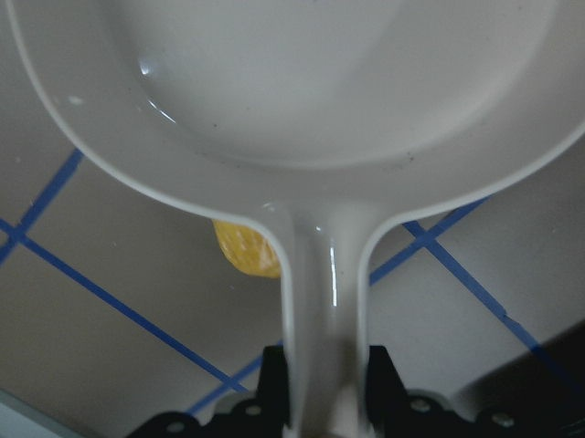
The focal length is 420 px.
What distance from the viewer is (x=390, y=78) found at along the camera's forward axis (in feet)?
0.625

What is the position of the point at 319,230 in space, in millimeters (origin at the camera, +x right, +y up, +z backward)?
(10, -4, -157)

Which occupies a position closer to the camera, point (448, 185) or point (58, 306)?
point (448, 185)

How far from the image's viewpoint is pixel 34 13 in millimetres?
151

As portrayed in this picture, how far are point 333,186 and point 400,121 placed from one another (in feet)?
0.153

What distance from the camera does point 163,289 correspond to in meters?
0.376

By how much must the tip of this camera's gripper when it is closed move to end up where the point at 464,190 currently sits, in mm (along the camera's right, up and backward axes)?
(56, 70, -8)

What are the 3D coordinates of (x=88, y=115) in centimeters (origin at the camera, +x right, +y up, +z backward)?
(-7.9, 4.1, -16.3)

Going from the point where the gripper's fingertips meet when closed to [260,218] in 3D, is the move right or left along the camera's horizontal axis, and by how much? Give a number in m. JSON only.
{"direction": "left", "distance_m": 0.025}

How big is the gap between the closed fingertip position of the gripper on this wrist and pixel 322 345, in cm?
2.2

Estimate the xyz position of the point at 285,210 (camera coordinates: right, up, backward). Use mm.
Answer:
(-3, 4, -164)

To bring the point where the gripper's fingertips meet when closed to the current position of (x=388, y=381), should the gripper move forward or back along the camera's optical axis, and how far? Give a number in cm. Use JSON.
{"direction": "back", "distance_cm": 3.1}

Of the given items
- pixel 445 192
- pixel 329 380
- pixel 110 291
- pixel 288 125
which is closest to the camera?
pixel 329 380

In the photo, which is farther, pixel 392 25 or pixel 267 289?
pixel 267 289

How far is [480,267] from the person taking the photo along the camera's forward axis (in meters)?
0.349

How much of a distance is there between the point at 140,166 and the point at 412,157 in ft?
0.384

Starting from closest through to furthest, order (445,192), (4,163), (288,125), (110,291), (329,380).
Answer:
1. (329,380)
2. (445,192)
3. (288,125)
4. (4,163)
5. (110,291)

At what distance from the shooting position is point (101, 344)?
408 millimetres

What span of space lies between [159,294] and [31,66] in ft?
0.855

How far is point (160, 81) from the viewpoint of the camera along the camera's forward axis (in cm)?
19.1

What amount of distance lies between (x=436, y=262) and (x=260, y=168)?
0.694ft

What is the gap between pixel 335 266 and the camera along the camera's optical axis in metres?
0.150

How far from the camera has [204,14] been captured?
18.5cm

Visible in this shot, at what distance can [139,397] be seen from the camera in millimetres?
438

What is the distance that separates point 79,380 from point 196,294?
173 millimetres

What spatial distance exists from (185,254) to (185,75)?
19.5 cm

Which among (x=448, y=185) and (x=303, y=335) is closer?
(x=303, y=335)
